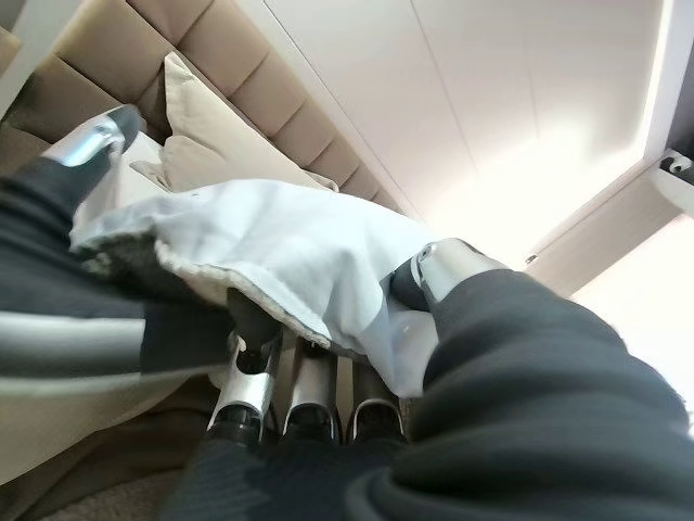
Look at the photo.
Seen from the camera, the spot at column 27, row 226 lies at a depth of 125 mm.
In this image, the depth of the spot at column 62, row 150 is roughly 145 mm.
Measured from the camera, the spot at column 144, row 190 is 628 mm away.
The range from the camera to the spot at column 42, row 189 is 132 mm.
